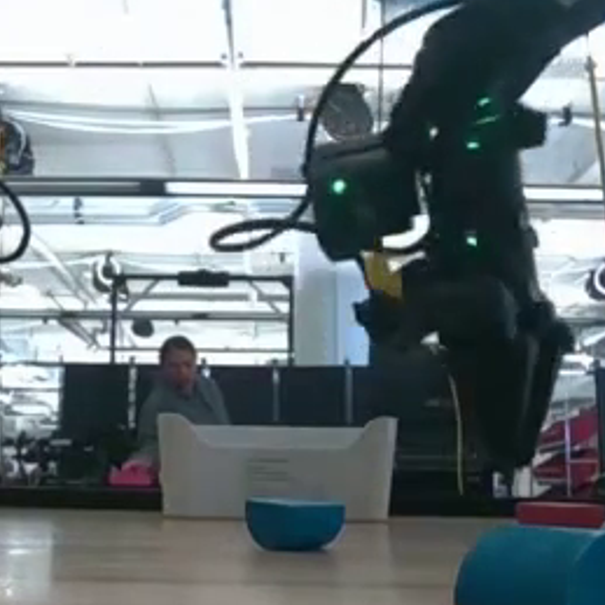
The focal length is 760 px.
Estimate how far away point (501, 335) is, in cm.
41.9
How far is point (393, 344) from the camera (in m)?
0.51
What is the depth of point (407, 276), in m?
0.48
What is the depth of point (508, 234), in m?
0.45
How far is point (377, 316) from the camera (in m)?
0.47
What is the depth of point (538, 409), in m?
0.48
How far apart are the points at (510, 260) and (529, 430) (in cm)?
10.8
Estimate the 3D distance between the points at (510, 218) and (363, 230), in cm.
9.1
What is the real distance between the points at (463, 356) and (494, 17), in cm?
21.1
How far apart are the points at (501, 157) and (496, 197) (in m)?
0.03
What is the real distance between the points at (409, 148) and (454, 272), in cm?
8.7
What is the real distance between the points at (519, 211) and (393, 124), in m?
0.09
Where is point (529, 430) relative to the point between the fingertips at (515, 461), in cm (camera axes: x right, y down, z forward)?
1.4, -1.8, 1.4
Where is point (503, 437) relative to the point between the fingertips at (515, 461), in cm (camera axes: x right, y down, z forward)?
-1.4, -1.6, -2.2
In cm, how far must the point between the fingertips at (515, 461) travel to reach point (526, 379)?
6.1
